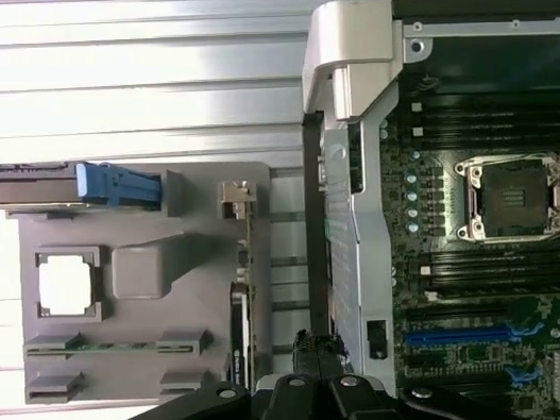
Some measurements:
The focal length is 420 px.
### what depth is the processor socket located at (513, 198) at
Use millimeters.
350 millimeters

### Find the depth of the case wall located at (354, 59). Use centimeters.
20.4 centimeters

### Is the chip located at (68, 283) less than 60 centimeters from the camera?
yes

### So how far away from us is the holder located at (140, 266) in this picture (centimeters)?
22.8 centimeters

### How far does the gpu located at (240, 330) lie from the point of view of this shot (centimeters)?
29.2 centimeters

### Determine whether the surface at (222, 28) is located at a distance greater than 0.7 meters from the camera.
no

